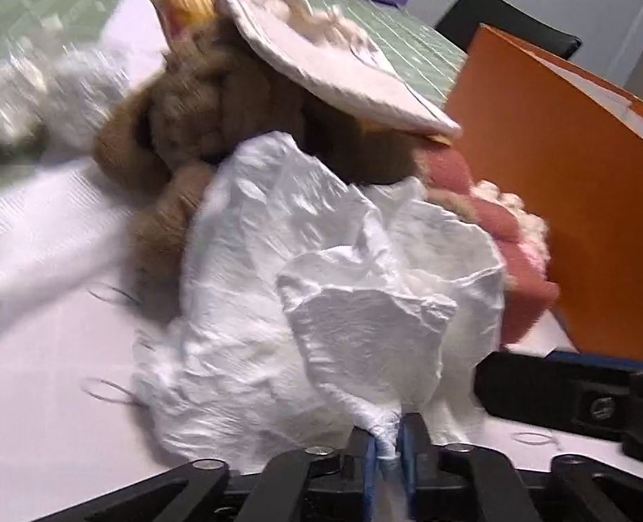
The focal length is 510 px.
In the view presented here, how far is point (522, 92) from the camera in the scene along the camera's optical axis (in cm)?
33.3

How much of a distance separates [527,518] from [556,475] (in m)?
0.020

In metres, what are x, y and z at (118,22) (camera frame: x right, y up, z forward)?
(-0.233, 0.267, 0.499)

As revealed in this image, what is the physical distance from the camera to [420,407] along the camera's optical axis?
5.24 inches

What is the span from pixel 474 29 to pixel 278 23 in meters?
0.865

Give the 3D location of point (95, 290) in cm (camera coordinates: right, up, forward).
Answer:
(-9.7, -1.1, 20.5)

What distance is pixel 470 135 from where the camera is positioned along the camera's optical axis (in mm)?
389

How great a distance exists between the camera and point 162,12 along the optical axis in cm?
28.7

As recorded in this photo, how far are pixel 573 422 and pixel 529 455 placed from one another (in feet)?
0.364

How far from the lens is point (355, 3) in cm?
95.6

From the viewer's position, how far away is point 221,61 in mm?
206

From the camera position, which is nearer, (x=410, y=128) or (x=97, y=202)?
(x=410, y=128)

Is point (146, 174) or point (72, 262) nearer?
point (72, 262)

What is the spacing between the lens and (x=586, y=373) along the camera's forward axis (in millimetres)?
101

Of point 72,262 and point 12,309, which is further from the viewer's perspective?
point 72,262

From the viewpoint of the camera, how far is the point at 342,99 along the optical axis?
0.637 feet

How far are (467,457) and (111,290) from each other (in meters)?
0.166

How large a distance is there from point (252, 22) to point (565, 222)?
0.697 ft

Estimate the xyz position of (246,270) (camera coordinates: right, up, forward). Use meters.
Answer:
(-0.024, -0.003, 0.160)

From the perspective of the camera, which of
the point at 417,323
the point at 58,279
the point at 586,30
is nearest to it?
the point at 417,323

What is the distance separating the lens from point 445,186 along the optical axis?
0.684 ft

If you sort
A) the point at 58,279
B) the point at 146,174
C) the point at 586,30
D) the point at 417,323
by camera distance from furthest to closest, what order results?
the point at 586,30 → the point at 146,174 → the point at 58,279 → the point at 417,323

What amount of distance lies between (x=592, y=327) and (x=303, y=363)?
0.201 m
